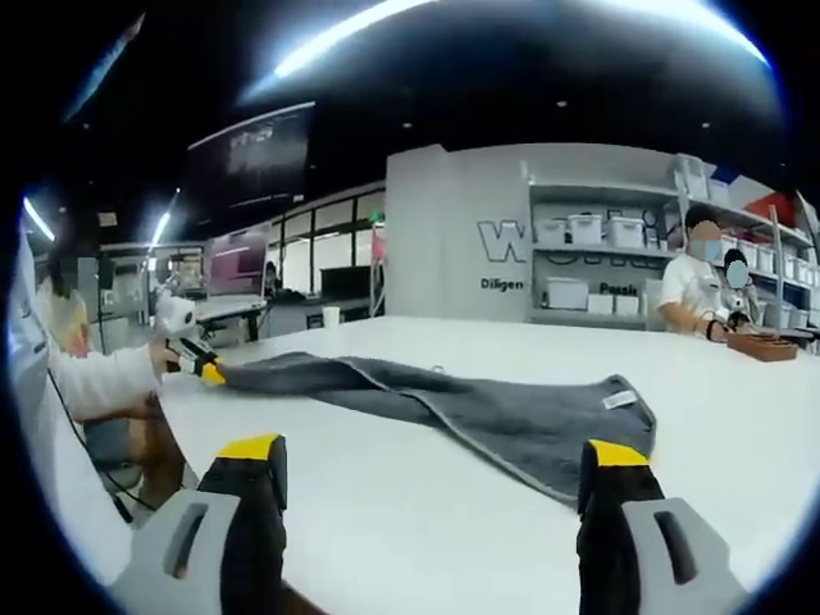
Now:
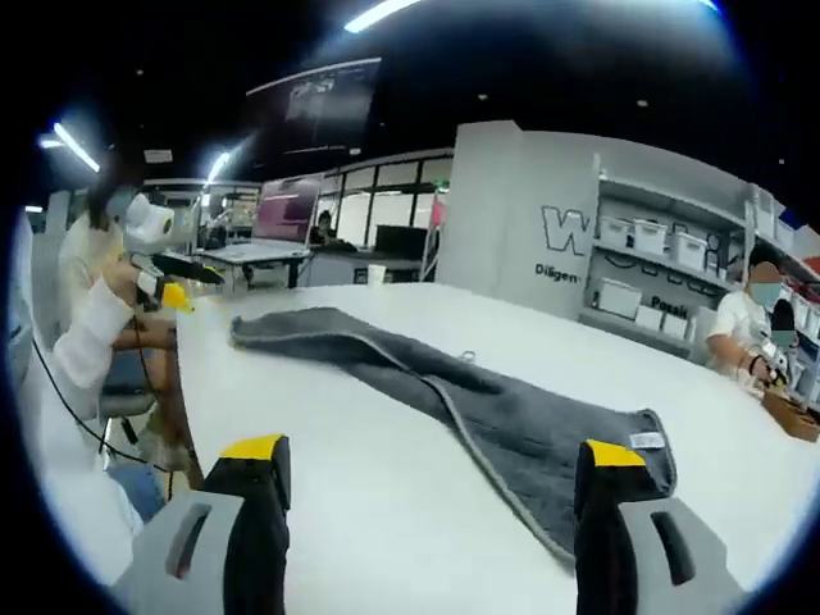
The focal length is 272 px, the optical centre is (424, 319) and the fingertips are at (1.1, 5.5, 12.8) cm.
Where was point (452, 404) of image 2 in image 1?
[435, 407]
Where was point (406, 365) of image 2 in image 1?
[385, 385]
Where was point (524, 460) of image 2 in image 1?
[510, 438]
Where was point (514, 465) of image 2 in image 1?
[503, 443]
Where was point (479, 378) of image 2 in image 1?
[454, 383]
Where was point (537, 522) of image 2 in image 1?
[537, 479]
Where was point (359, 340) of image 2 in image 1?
[342, 363]
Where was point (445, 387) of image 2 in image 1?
[425, 396]
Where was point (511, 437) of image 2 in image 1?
[493, 423]
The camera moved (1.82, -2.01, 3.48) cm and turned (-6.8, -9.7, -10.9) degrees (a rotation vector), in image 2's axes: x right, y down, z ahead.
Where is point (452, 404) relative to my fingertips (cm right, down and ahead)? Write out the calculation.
Match in image 1: (435, 407)
Lens distortion: small
With the camera's turn undone = (435, 407) rotated by (6.8, 9.7, 10.9) degrees = (467, 379)
Shift in y = 379 - 404 = -25 px
Pixels from centre = 379 - 319 = 60 px
Depth = (focal length * move down - pixels from centre * move ahead) / shift = (272 * (-2.01) - 60 * 3.48) / (-25) = (-546.72 - 208.8) / (-25) = -755.52 / (-25) = 30.2 cm
Right of the camera: about 3.3 cm
Down from the camera: about 9.8 cm
Offset = (right, down, depth) - fingertips = (3.3, 9.8, 30.2) - (1.1, 5.5, 12.8) = (2.2, 4.3, 17.4) cm
Between the fingers? no
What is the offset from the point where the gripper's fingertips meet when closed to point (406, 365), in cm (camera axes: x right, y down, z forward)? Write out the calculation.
Match in image 1: (385, 385)
Lens distortion: small
With the camera's turn undone = (385, 385) rotated by (6.8, 9.7, 10.9) degrees = (423, 347)
Shift in y = 347 - 365 = -18 px
Pixels from centre = 347 - 319 = 28 px
Depth = (focal length * move down - pixels from centre * move ahead) / shift = (272 * (-2.01) - 28 * 3.48) / (-18) = (-546.72 - 97.44) / (-18) = -644.16 / (-18) = 35.8 cm
Right of the camera: about -2.3 cm
Down from the camera: about 6.2 cm
Offset = (right, down, depth) - fingertips = (-2.3, 6.2, 35.8) - (1.1, 5.5, 12.8) = (-3.4, 0.7, 23.0) cm
Between the fingers? no
